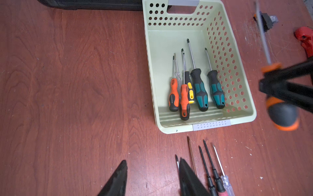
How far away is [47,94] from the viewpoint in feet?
0.864

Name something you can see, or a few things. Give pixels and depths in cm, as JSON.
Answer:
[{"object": "pale green perforated bin", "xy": [177, 130], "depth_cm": 19.9}, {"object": "orange-and-black screwdriver", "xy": [282, 115], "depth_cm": 13.4}]

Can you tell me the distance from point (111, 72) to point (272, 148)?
19.12 inches

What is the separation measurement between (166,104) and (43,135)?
29.0 cm

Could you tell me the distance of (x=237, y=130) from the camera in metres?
0.302

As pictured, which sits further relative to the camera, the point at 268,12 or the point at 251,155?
the point at 268,12

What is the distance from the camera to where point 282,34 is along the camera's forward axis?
0.412m

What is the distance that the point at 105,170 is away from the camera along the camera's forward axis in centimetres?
24.2

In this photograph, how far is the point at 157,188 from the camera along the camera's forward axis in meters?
0.247

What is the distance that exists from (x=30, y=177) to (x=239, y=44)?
64.9 centimetres

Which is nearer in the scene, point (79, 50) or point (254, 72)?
point (79, 50)

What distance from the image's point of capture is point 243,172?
278 mm

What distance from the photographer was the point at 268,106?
0.144 meters

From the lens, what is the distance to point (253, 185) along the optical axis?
0.902 ft

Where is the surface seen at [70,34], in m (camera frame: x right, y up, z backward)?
(-0.237, 0.170, -0.306)

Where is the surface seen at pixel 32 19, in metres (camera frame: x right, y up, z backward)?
(-0.338, 0.208, -0.303)

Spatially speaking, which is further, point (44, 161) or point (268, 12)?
point (268, 12)

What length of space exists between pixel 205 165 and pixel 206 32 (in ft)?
1.187
